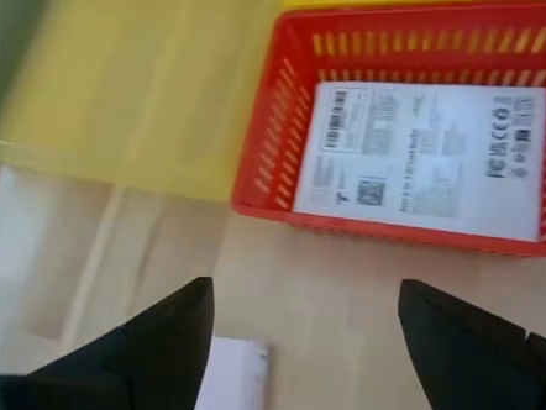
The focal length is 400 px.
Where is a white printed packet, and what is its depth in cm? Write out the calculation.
Location: (423, 154)
Edge pixels: (305, 149), (541, 164)
Size in pixels = √((541 - 305)² + (164 - 149)²) = 236 px
Physical size ≈ 11.4 cm
Distance = focal length × physical size / size in pixels = 400 × 11.4 / 236 = 19.3 cm
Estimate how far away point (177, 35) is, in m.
0.304
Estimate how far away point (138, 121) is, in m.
0.288
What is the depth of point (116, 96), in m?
0.301
